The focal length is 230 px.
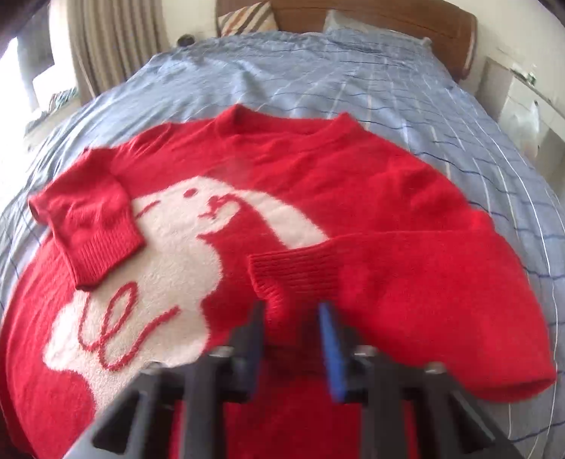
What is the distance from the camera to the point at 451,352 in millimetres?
79

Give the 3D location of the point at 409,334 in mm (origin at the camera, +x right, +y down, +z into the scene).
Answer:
(60, 49, 90)

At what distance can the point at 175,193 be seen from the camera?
0.170m

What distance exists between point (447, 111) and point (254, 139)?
0.397m

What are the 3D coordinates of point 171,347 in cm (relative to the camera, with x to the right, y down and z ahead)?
(-5.4, 5.5, 9.2)

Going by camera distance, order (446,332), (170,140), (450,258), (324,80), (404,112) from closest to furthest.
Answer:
(446,332)
(450,258)
(170,140)
(404,112)
(324,80)

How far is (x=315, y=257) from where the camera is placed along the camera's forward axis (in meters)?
0.118

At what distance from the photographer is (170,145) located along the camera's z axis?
22.8cm

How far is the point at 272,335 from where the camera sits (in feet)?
0.321

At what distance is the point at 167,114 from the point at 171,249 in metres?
0.297

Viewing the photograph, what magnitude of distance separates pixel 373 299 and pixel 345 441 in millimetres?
71

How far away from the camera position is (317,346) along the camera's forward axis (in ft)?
0.312

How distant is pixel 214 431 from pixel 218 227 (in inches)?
4.62

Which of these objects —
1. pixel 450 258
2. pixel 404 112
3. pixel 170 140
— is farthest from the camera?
pixel 404 112

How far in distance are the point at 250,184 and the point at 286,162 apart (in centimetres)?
3.9

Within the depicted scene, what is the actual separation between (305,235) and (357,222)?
0.035 metres

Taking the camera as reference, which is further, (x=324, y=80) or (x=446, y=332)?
(x=324, y=80)

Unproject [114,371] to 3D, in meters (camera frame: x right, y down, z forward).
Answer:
(-0.089, 0.070, 0.080)

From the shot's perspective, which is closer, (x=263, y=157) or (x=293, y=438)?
(x=293, y=438)

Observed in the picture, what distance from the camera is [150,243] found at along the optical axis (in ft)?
0.447

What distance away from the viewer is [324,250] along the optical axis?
120 millimetres

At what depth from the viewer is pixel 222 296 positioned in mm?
112

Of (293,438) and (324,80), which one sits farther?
(324,80)
